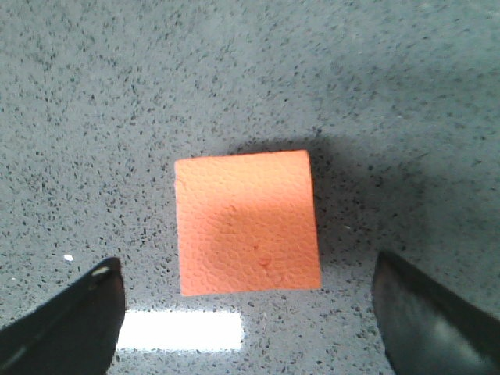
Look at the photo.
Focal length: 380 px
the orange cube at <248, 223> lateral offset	left 0.003 m
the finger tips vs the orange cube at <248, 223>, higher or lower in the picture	lower
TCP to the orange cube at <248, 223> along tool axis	0.052 m
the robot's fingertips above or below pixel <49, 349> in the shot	above
